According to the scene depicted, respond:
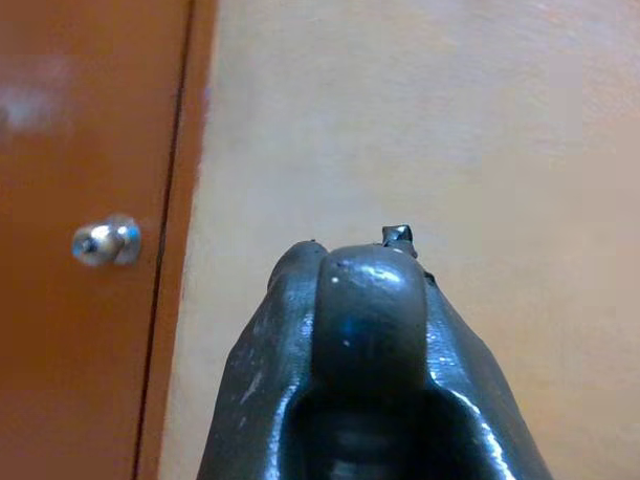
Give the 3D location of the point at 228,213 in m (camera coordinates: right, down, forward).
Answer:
(-0.110, -0.033, 0.520)

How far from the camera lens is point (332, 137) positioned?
0.48m

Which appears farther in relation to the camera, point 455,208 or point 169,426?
point 169,426

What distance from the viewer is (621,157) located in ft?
1.27

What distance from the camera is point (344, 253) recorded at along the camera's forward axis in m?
0.07

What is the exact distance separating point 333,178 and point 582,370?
12.37 inches

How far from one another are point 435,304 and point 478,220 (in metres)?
0.39

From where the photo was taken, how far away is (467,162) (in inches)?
17.17

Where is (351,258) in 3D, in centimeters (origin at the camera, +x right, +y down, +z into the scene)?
(0.5, 0.3, 6.6)

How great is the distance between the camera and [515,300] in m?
0.42

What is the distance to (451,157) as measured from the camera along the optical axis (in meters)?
0.44

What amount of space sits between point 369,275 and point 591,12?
0.46m

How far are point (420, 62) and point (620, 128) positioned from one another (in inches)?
7.76

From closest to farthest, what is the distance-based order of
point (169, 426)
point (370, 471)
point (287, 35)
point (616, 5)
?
point (370, 471) → point (616, 5) → point (287, 35) → point (169, 426)

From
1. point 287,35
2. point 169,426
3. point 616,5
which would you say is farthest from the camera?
point 169,426

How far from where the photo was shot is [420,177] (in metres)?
0.45

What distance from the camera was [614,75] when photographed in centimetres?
38.6

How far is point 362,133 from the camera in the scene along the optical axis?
1.543 ft

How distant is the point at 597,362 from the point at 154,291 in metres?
0.51

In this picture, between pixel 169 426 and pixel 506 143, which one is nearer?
pixel 506 143

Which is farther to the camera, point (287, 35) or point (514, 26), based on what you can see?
point (287, 35)

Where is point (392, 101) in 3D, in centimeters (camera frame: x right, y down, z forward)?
(7.9, -15.1, 46.0)

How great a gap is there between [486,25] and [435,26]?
5.0 centimetres
